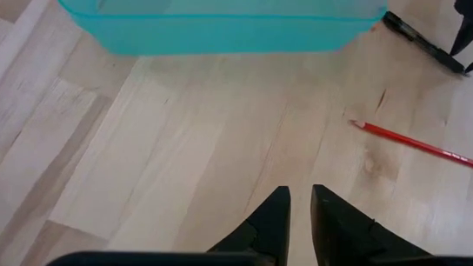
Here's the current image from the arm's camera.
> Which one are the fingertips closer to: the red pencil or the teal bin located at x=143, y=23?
The teal bin
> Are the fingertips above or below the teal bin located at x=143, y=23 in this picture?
Below
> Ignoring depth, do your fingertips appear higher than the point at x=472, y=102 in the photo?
No
